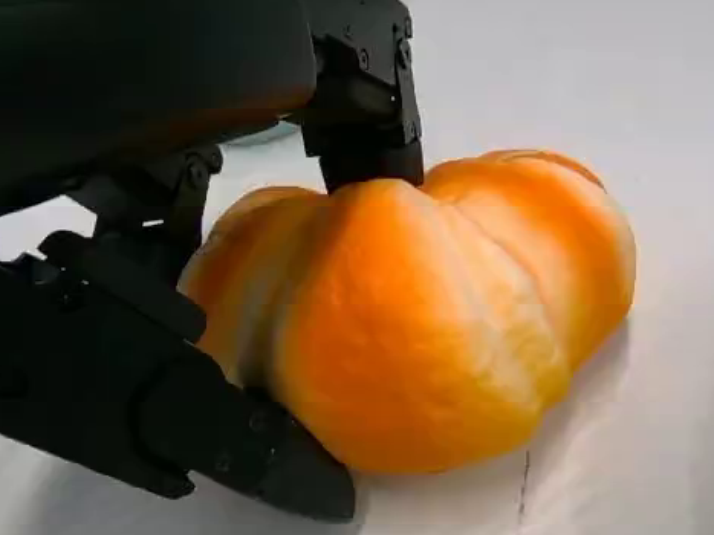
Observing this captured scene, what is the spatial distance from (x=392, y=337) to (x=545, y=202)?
4.8 centimetres

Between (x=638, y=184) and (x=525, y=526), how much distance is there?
0.359ft

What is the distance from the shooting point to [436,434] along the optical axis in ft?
0.347

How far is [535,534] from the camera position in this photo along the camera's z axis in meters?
0.120

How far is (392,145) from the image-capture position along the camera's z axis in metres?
0.134

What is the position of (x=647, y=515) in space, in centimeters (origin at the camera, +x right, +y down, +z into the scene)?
(5.6, 4.8, 11.8)

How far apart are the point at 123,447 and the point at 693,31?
249 millimetres

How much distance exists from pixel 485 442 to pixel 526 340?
0.065 feet

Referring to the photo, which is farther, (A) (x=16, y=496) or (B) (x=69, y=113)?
(A) (x=16, y=496)

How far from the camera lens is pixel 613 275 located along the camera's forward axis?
0.130 m

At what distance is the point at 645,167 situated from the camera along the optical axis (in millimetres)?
186

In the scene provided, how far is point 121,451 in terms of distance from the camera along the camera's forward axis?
8.2 cm

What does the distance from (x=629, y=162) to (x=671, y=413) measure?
0.087 metres

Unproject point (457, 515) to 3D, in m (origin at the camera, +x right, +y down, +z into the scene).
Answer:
(0.020, 0.051, 0.125)

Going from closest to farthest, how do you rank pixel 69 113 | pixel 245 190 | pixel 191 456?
pixel 69 113 → pixel 191 456 → pixel 245 190

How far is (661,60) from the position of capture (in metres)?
0.224

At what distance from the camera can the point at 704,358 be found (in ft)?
0.456

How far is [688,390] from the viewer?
13.4 cm

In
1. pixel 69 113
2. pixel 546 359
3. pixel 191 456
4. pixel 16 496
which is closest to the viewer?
pixel 69 113

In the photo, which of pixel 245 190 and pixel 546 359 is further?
pixel 245 190

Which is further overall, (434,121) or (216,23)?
(434,121)

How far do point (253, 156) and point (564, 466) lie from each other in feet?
0.522

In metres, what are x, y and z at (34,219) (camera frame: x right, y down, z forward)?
(-0.129, -0.019, 0.234)
